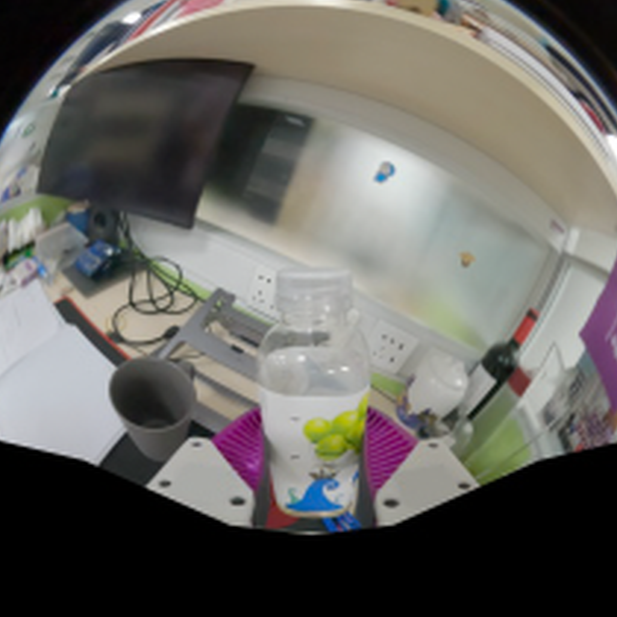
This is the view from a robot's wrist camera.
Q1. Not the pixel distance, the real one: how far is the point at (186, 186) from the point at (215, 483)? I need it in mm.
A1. It comes to 434 millimetres.

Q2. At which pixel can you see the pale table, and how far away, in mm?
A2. (139, 295), 434 millimetres

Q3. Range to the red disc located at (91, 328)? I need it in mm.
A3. There isn't a red disc in this view.

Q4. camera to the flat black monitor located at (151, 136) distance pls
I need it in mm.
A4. 305 millimetres, roughly.

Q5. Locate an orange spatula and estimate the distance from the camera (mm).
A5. This image doesn't seem to have an orange spatula in it.

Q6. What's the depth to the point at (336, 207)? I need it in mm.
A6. Its depth is about 396 millimetres.

